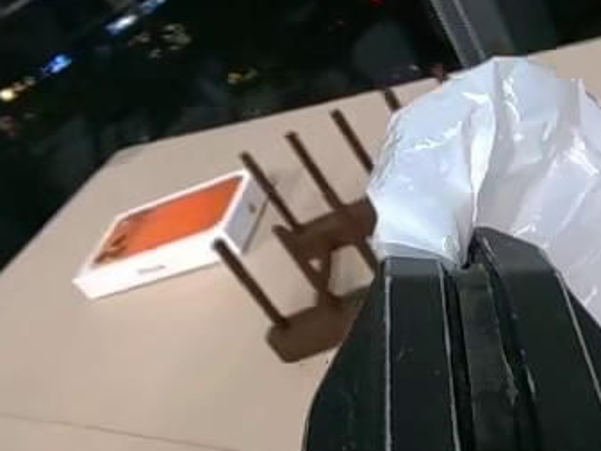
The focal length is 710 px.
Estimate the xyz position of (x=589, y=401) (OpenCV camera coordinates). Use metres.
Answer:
(0.026, 0.016, 0.063)

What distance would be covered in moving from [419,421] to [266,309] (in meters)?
0.382

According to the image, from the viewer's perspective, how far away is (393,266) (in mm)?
85

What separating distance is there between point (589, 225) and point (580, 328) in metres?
0.054

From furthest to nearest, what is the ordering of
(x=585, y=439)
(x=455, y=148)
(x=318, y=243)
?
(x=318, y=243) → (x=455, y=148) → (x=585, y=439)

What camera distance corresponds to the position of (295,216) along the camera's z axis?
54.9 centimetres

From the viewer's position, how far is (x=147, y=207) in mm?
672

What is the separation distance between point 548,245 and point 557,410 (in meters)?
0.060

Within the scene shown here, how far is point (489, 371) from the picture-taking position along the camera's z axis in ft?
0.233

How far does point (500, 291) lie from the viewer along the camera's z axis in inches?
3.03

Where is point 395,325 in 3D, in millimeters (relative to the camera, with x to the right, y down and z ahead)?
(10, 10, 73)

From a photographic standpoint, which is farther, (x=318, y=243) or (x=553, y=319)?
(x=318, y=243)

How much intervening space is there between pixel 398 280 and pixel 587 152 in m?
0.060

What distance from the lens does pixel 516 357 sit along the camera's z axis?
0.069 meters

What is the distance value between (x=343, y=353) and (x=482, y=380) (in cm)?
1.4

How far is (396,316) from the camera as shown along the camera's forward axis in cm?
7.4

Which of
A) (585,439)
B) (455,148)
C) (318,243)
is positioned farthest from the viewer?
(318,243)

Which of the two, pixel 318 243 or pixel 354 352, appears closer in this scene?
pixel 354 352

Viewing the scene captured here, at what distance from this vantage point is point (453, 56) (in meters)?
0.930

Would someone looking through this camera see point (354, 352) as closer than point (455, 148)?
Yes

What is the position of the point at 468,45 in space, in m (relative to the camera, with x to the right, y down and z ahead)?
(0.193, -0.207, 0.783)

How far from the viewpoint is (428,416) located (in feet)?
0.208

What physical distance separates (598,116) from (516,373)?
0.243 feet
